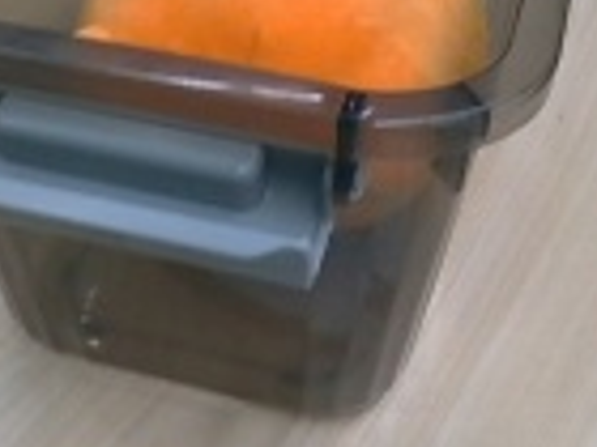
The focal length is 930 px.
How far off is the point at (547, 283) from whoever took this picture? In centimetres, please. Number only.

32

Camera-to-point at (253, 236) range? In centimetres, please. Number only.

17

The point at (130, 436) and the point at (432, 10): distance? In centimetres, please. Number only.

15

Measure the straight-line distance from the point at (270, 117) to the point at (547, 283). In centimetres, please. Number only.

17

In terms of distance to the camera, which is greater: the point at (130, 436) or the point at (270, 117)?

point at (130, 436)

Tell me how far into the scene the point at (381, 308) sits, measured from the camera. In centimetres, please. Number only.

23

